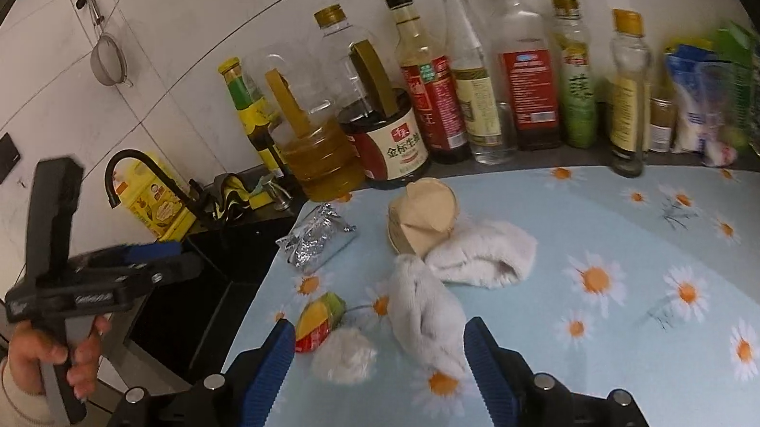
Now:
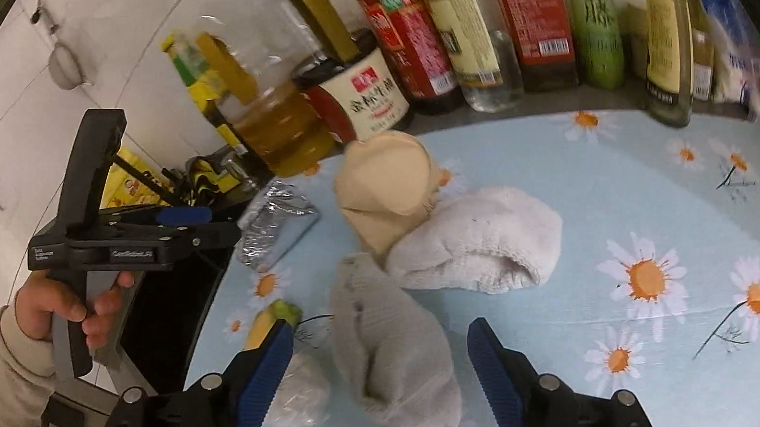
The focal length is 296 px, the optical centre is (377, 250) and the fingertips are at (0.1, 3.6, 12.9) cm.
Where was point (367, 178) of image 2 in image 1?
[420, 206]
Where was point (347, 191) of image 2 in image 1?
[407, 213]
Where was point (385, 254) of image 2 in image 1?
[424, 257]
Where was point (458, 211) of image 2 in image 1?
[471, 231]
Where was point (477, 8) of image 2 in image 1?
[490, 87]
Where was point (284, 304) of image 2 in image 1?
[334, 295]
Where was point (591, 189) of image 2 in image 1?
[559, 222]
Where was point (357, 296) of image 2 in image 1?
[415, 278]
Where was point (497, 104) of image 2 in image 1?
[495, 158]
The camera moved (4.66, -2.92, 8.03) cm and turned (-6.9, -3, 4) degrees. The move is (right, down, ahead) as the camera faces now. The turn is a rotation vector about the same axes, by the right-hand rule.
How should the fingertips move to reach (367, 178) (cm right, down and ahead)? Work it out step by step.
Match in image 1: (420, 206)
Lens distortion: small
Corrected for the turn = (420, 206) rotated by (6.9, 3, -4) degrees = (433, 165)
Parallax in x = 433 - 367 = 66 px
Pixels from centre = 433 - 377 = 56 px
Depth = (focal length * move right - pixels from centre * move ahead) / parallax = (296 * 4.66 - 56 * 8.03) / 66 = (1379.36 - 449.68) / 66 = 929.68 / 66 = 14.1 cm
Right of the camera = (x - centre x) * depth / focal length = (367 - 377) * 14.1 / 296 = -0.5 cm
Down from the camera = (y - centre y) * depth / focal length = (178 - 250) * 14.1 / 296 = -3.4 cm
From the fingertips = (right, down, depth) - fingertips = (-0.5, -3.4, 14.1) - (0.1, 3.6, 12.9) = (-0.6, -7.0, 1.2) cm
If I closed now, would that point be between the fingertips? no
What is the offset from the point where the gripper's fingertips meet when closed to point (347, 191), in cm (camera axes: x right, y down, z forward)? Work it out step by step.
Match in image 1: (407, 213)
Lens distortion: small
Corrected for the turn = (407, 213) rotated by (6.9, 3, -4) degrees = (420, 173)
Parallax in x = 420 - 347 = 73 px
Pixels from centre = 420 - 377 = 43 px
Depth = (focal length * move right - pixels from centre * move ahead) / parallax = (296 * 4.66 - 43 * 8.03) / 73 = (1379.36 - 345.29) / 73 = 1034.07 / 73 = 14.2 cm
Right of the camera = (x - centre x) * depth / focal length = (347 - 377) * 14.2 / 296 = -1.4 cm
Down from the camera = (y - centre y) * depth / focal length = (191 - 250) * 14.2 / 296 = -2.8 cm
From the fingertips = (right, down, depth) - fingertips = (-1.4, -2.8, 14.2) - (0.1, 3.6, 12.9) = (-1.5, -6.4, 1.3) cm
If I closed now, would that point be between the fingertips? no
